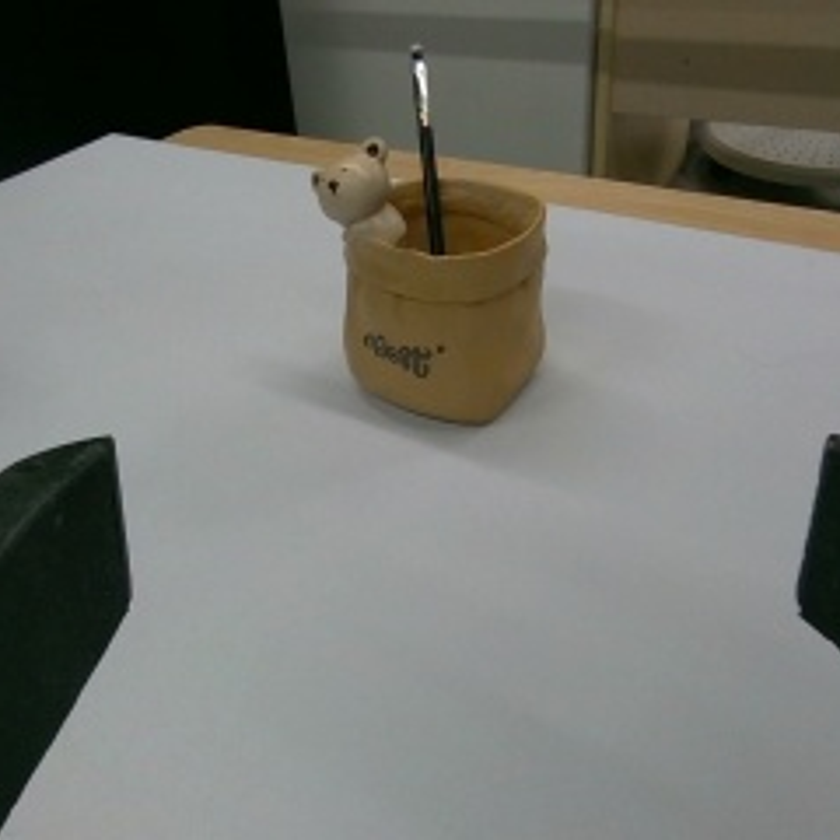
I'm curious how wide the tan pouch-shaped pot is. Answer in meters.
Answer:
0.075 m
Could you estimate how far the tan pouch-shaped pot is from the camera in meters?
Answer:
0.280 m
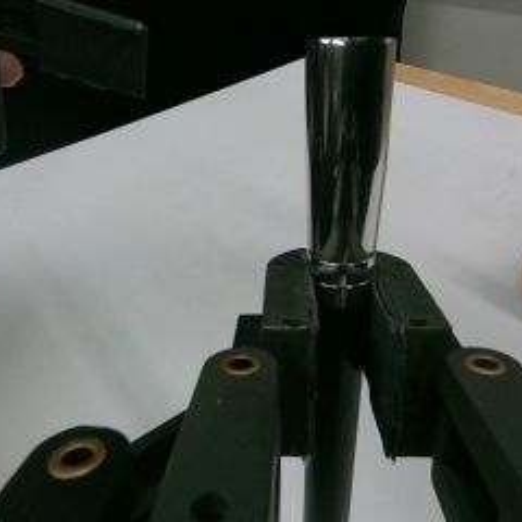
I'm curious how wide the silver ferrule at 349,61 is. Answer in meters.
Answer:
0.012 m
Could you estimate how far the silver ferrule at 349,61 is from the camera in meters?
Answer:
0.068 m
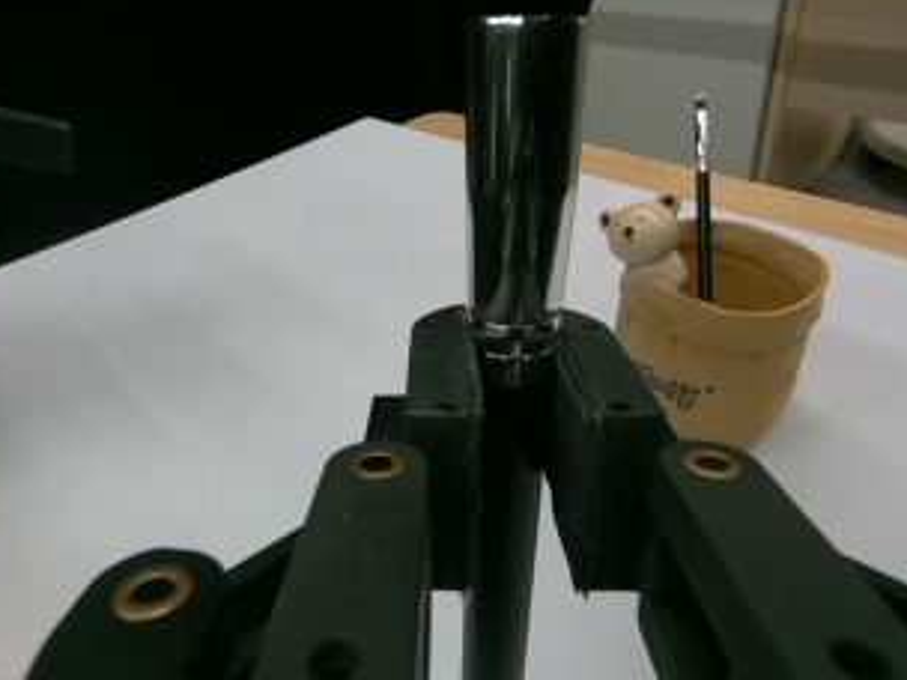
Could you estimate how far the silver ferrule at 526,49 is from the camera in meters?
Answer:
0.071 m
